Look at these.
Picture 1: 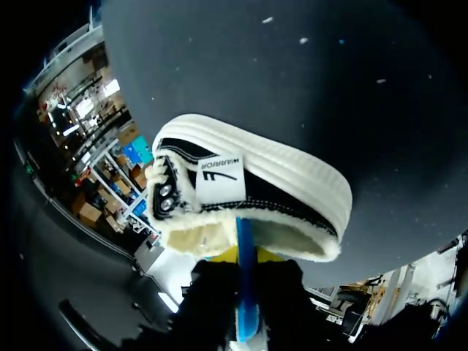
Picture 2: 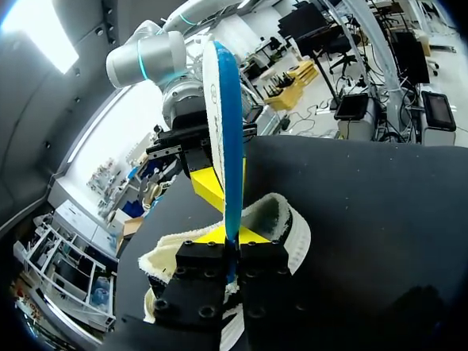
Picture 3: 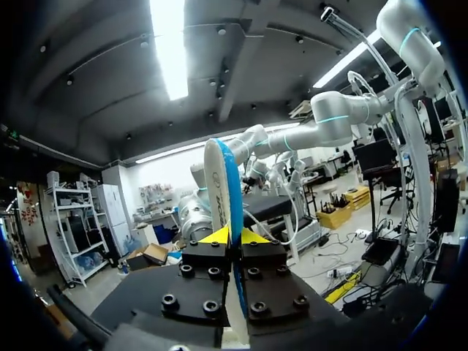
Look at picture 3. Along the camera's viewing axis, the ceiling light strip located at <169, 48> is 110.4 cm out.
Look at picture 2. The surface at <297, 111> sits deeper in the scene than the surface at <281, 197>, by 168.7 cm.
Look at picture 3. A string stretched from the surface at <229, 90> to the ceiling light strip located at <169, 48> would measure 204.4 cm.
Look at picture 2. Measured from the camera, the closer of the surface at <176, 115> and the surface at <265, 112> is the surface at <176, 115>.
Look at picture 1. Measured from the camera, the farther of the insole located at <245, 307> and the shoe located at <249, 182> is the shoe.
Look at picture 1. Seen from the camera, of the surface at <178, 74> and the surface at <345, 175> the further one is the surface at <178, 74>.
